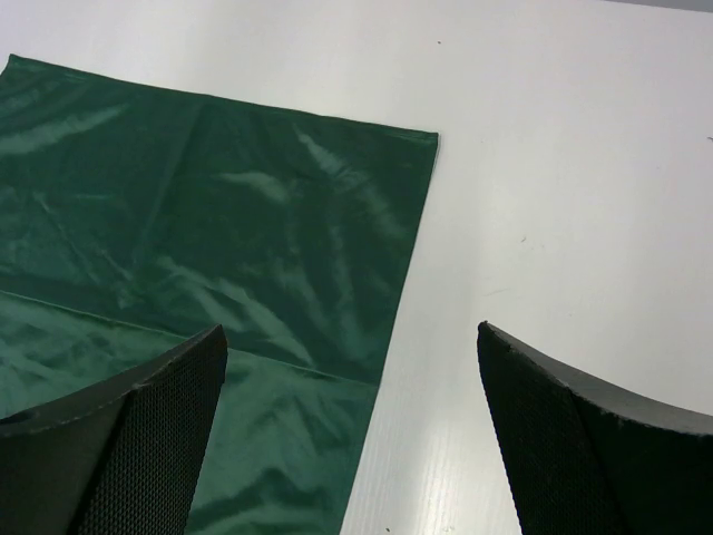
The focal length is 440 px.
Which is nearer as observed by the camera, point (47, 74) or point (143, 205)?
point (143, 205)

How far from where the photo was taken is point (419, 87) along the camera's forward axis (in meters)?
0.411

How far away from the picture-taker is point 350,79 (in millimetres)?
419

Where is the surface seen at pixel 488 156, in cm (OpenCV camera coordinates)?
(11.9, -10.0, 38.6)

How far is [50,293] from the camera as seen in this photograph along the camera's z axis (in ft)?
1.272

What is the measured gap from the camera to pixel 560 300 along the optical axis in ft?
1.147

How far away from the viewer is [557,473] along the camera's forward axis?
90 mm

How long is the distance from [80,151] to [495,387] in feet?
1.490

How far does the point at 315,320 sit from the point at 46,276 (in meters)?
0.253

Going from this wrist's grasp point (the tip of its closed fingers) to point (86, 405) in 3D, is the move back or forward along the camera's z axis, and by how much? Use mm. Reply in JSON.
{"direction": "back", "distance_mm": 67}

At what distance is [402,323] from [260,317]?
119mm

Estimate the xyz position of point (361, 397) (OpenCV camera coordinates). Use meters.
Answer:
(0.006, 0.102, 0.344)

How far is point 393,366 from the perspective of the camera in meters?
0.348

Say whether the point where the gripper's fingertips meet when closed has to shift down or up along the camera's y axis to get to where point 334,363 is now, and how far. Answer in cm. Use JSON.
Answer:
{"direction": "down", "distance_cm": 5.6}

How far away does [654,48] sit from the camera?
0.400 m

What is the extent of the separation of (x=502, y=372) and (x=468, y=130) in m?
0.319

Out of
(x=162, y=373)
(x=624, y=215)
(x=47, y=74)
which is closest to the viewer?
(x=162, y=373)

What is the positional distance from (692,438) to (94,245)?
445mm

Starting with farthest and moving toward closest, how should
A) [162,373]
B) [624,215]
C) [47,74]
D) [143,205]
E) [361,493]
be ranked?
[47,74], [143,205], [624,215], [361,493], [162,373]

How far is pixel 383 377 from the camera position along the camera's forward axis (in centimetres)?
34.6

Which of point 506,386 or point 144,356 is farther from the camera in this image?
point 144,356

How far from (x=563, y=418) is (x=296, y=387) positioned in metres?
0.284

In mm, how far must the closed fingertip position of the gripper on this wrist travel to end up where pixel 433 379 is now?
215

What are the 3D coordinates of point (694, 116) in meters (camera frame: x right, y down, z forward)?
(0.300, -0.134, 0.380)

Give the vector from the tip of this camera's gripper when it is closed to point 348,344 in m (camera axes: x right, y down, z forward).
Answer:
(-0.003, 0.041, 0.206)

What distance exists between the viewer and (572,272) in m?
0.354
